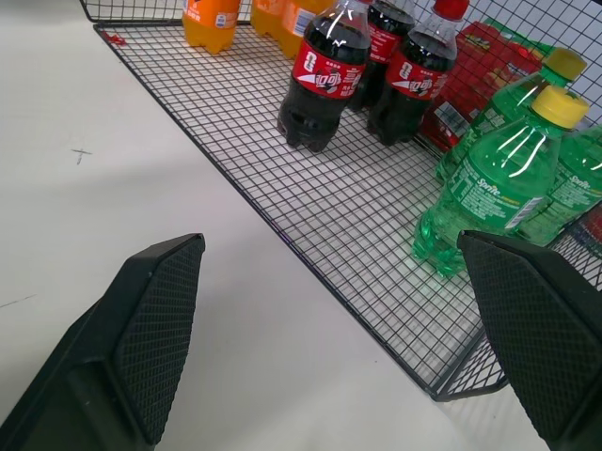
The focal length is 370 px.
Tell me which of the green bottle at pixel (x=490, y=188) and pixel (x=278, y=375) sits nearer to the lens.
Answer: Pixel (x=278, y=375)
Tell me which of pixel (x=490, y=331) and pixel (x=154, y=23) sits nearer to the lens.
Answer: Pixel (x=490, y=331)
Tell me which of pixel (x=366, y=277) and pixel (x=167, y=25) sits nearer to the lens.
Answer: Pixel (x=366, y=277)
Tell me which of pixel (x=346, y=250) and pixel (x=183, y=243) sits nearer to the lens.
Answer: Pixel (x=183, y=243)
